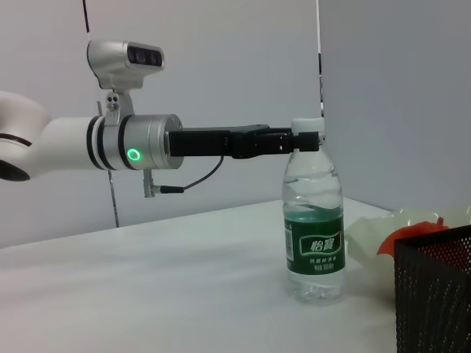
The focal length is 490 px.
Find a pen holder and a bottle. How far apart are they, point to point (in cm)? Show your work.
Pen holder: pixel (458, 276), depth ~ 27.1 cm
Bottle: pixel (311, 190), depth ~ 46.3 cm
Gap in the image plane ~ 7.9 cm
Depth gap = 46.3 - 27.1 = 19.2 cm
Straight-line distance = sqrt(gap in the image plane**2 + depth gap**2) = sqrt(7.9**2 + 19.2**2) = 20.8 cm
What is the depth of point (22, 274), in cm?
64.4
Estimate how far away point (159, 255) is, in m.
0.676
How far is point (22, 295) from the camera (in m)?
0.574
